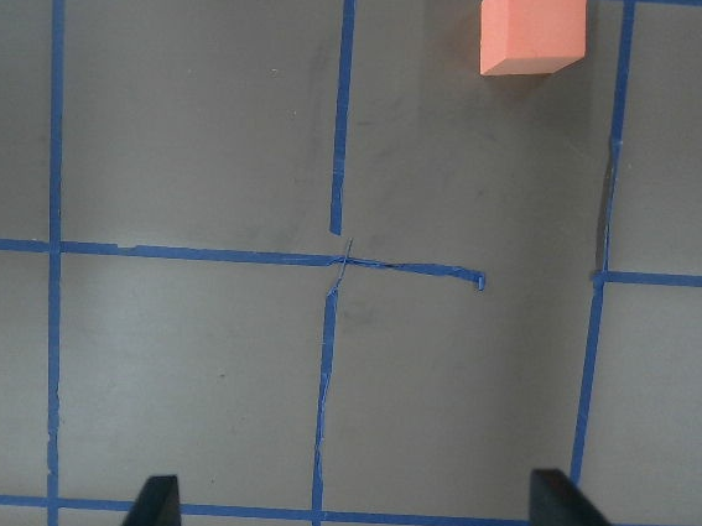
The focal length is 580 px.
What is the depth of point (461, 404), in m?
0.522
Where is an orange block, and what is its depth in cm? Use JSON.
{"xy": [535, 27], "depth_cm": 42.6}
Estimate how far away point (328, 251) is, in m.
0.504
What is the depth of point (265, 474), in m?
0.528
